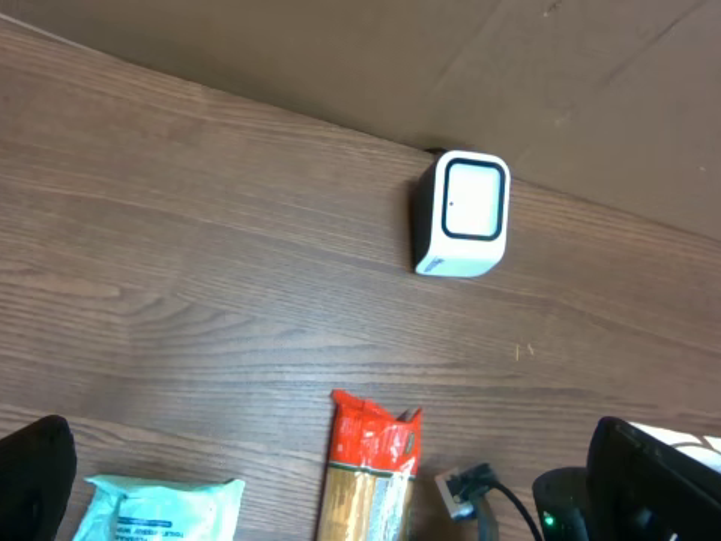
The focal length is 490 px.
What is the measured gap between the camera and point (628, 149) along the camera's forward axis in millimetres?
588

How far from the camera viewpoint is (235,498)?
426 millimetres

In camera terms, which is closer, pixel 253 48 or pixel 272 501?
pixel 272 501

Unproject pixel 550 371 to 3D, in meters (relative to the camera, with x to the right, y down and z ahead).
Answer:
(0.223, 0.120, 0.591)

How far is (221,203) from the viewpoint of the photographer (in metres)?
0.52

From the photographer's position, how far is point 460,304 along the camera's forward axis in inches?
22.79

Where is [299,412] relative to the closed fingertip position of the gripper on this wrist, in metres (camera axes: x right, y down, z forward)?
(-0.053, 0.107, 0.387)

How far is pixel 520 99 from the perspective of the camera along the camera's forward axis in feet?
1.75

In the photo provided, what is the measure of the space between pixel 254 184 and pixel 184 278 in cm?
13.3

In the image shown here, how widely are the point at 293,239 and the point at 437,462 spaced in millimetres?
280

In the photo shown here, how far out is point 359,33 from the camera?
479 millimetres

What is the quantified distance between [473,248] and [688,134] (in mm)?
269

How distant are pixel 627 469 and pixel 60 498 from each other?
100 millimetres

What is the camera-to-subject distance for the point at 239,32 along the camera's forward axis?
493 millimetres

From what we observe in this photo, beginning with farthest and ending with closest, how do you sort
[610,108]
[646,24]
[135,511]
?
[610,108], [646,24], [135,511]

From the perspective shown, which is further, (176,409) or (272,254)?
(272,254)

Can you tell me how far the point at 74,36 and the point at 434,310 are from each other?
50.5 centimetres

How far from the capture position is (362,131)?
0.61 m

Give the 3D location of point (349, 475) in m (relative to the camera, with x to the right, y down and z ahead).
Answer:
(-0.012, 0.201, 0.477)

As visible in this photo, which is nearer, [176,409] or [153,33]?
[176,409]

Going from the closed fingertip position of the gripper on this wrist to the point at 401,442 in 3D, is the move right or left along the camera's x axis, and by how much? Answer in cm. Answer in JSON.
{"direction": "right", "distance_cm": 4.9}

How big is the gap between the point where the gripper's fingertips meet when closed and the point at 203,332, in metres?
0.41

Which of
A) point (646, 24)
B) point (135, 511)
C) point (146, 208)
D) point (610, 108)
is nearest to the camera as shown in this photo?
point (135, 511)

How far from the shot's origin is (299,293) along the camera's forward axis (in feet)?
1.70

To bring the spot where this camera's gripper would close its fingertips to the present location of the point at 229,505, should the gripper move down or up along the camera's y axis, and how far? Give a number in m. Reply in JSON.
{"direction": "down", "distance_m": 0.174}

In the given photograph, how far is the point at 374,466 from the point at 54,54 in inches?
21.81

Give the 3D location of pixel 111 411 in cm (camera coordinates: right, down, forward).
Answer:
(-22.7, 12.8, 42.6)
